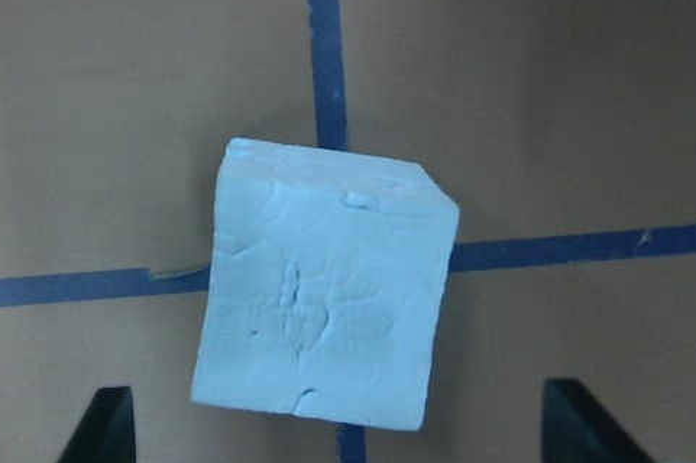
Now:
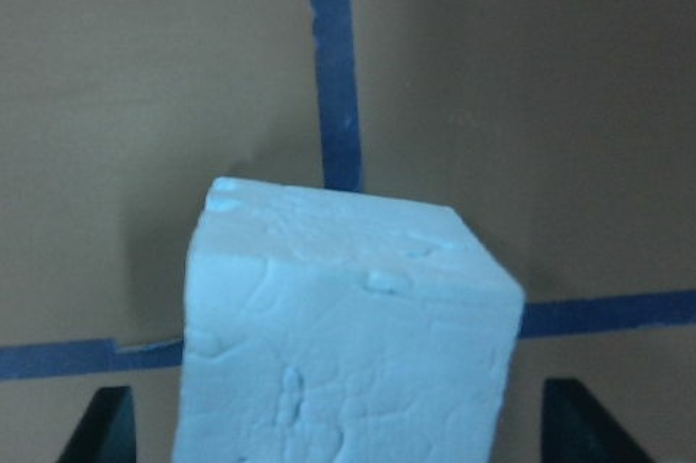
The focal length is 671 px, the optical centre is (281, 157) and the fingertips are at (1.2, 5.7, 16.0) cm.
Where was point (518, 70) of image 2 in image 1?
[471, 54]
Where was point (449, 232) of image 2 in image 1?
[412, 176]
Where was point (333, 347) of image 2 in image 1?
[321, 248]
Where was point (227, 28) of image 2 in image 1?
[242, 20]
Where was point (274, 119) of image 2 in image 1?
[278, 91]
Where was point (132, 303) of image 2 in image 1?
[164, 240]
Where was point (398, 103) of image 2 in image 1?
[376, 80]
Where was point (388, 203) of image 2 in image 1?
[367, 158]
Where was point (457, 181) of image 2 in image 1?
[424, 146]
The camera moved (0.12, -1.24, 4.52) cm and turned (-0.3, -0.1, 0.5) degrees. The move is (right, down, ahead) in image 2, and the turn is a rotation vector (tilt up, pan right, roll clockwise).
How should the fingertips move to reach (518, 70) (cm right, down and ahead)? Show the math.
Same point in image 1: (471, 54)
Lens distortion: small
With the camera's turn undone = (471, 54) rotated by (0.3, 0.1, -0.5) degrees = (472, 49)
Shift in x = 472 - 518 = -46 px
Pixels from centre = 472 - 281 = 191 px
Depth = (focal length × move right - pixels from centre × move ahead) / shift = (671 × 0.12 - 191 × 4.52) / (-46) = (80.52 - 863.32) / (-46) = -782.8 / (-46) = 17.0 cm
Right of the camera = (x - centre x) × depth / focal length = (518 - 281) × 17.0 / 671 = 6.0 cm
Down from the camera = (y - centre y) × depth / focal length = (70 - 157) × 17.0 / 671 = -2.2 cm
From the fingertips = (right, down, depth) - fingertips = (6.0, -2.2, 17.0) - (1.2, 5.7, 16.0) = (4.8, -7.9, 1.0) cm
Between the fingers? no
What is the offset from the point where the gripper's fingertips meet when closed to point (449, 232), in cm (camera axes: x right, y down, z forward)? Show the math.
Same point in image 1: (412, 176)
Lens distortion: small
With the camera's turn undone = (412, 176) rotated by (0.3, 0.1, -0.5) degrees = (413, 171)
Shift in y = 171 - 232 = -61 px
Pixels from centre = 171 - 157 = 14 px
Depth = (focal length × move down - pixels from centre × move ahead) / shift = (671 × (-1.24) - 14 × 4.52) / (-61) = (-832.04 - 63.28) / (-61) = -895.32 / (-61) = 14.7 cm
Right of the camera = (x - centre x) × depth / focal length = (449 - 281) × 14.7 / 671 = 3.7 cm
Down from the camera = (y - centre y) × depth / focal length = (232 - 157) × 14.7 / 671 = 1.6 cm
From the fingertips = (right, down, depth) - fingertips = (3.7, 1.6, 14.7) - (1.2, 5.7, 16.0) = (2.5, -4.1, -1.3) cm
Between the fingers? no
